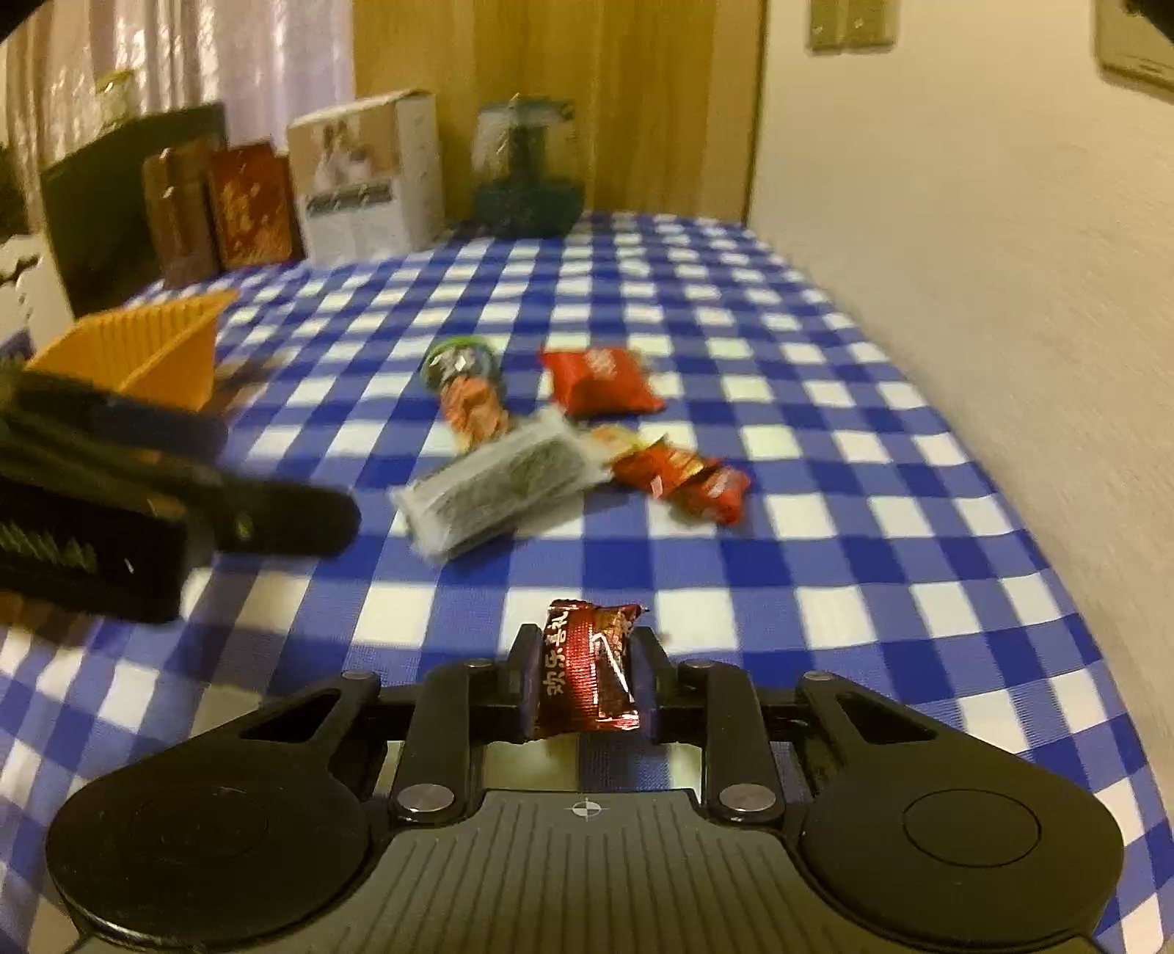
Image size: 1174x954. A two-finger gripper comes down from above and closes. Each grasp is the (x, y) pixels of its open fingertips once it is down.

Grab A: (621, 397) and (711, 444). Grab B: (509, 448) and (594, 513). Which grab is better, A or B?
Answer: B

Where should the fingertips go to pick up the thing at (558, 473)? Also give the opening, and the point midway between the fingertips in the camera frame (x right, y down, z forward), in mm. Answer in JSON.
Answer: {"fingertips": [[616, 524], [732, 463]], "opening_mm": 70, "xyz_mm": [41, -8, 238]}

